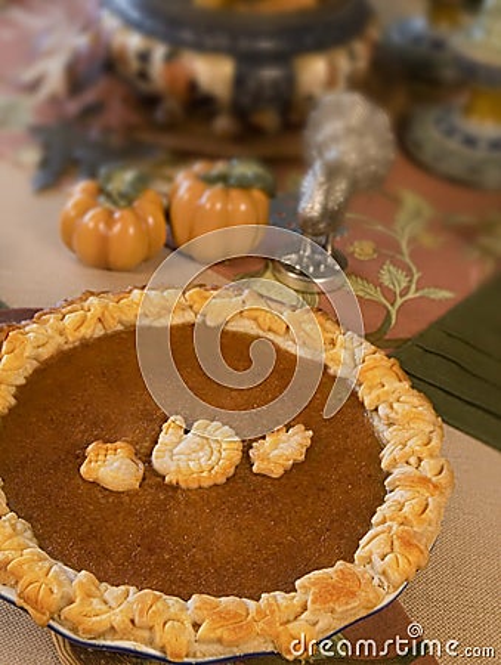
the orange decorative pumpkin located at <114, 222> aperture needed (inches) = 2.6
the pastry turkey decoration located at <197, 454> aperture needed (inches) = 1.9
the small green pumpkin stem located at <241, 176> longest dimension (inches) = 1.9
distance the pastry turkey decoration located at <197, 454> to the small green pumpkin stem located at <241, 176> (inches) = 9.8
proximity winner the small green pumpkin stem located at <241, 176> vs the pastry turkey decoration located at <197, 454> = pastry turkey decoration
